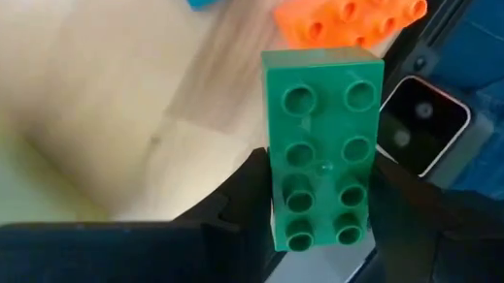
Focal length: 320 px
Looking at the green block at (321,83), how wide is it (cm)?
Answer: about 3.0 cm
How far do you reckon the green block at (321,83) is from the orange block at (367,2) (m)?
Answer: about 0.070 m
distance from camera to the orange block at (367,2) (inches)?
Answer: about 5.2 in
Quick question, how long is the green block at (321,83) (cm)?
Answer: about 6.2 cm
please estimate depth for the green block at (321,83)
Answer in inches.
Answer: about 3.1 in
